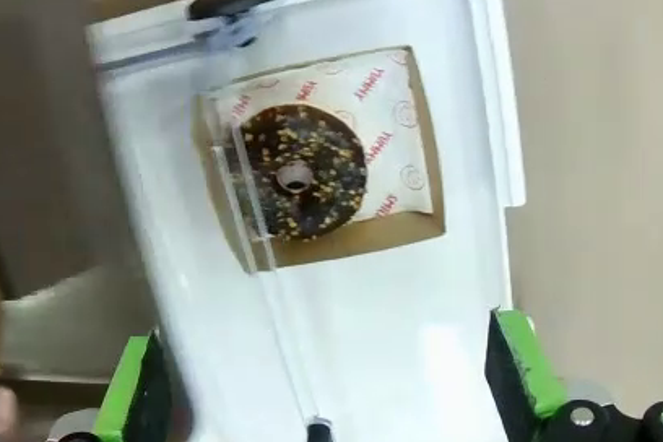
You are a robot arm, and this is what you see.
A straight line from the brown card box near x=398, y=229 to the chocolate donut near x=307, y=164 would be 3.1 inches long.
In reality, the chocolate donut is 2.8 inches wide.
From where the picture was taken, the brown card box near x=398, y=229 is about 15.4 inches away.
